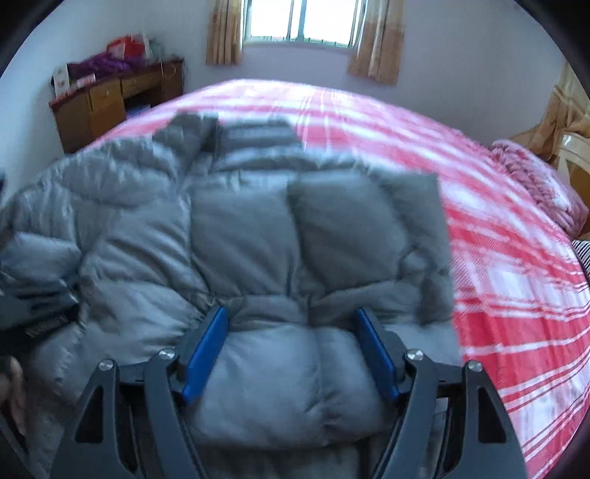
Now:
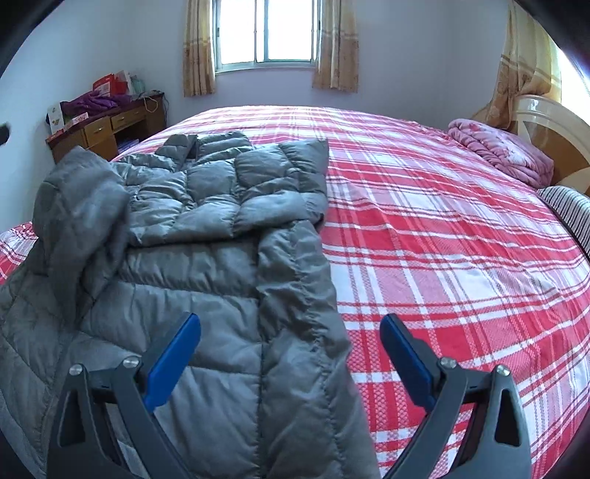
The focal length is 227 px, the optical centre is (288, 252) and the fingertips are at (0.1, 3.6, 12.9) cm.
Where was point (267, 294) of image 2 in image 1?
out of view
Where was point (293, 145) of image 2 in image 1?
[399, 186]
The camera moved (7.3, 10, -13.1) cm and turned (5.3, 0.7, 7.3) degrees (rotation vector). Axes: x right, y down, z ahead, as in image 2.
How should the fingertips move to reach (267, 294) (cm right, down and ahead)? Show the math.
Match in image 1: out of view, so can't triangulate
Estimated depth ≈ 15.0 cm
Right of the camera = (x - centre x) · depth / focal length = (267 - 288) · 15.0 / 227 = -1.4 cm
Down from the camera = (y - centre y) · depth / focal length = (294 - 252) · 15.0 / 227 = 2.8 cm
From the fingertips = (right, down, depth) - fingertips = (-1.4, 2.8, 15.0) - (0.1, 3.6, 12.9) = (-1.5, -0.8, 2.1) cm
If I closed now, would that point be between the fingertips? no
